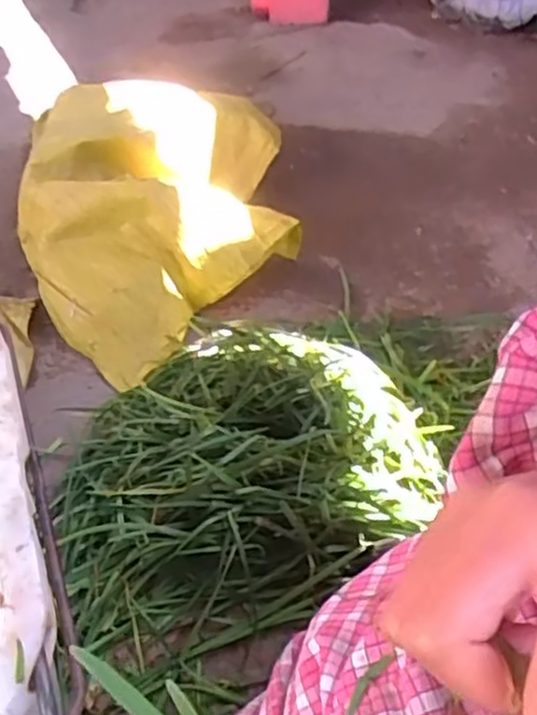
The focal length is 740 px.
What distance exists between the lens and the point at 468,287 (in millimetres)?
1157

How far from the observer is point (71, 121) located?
1.198m

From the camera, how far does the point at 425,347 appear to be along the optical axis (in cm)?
102.4

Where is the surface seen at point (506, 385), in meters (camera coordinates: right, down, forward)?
(0.079, 0.010, 0.252)

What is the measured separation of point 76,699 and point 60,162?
2.736 feet

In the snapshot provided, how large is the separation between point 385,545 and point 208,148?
27.75 inches

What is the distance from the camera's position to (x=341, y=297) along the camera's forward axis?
113.2 cm

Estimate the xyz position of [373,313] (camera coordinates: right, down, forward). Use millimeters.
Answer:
(154, -65, 1108)

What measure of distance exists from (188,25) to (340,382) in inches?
54.06

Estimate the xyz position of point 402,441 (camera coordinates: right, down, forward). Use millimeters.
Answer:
(143, 90, 793)

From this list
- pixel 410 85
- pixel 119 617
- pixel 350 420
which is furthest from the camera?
pixel 410 85

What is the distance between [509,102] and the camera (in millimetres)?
1588

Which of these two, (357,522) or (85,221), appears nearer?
(357,522)

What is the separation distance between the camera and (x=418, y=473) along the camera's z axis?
77.7 cm

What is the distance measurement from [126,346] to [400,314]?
1.308 feet

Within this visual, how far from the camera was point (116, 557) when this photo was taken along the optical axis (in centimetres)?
73.9

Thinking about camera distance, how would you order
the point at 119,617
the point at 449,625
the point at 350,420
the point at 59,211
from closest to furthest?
the point at 449,625
the point at 119,617
the point at 350,420
the point at 59,211

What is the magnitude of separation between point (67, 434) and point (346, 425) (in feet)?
1.162

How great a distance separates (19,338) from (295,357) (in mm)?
445

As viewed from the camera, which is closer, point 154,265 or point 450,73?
point 154,265

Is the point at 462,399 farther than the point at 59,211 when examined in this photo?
No

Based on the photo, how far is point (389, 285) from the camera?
1.157 metres

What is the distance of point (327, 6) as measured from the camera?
1.951 meters
